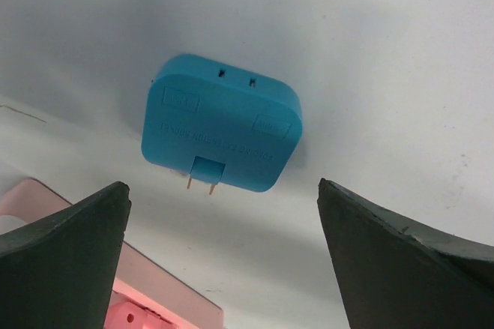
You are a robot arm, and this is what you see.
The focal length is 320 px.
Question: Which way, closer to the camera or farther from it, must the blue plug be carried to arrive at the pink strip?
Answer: Farther

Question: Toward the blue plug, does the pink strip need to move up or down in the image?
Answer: Up

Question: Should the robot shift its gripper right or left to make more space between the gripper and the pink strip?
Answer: Right

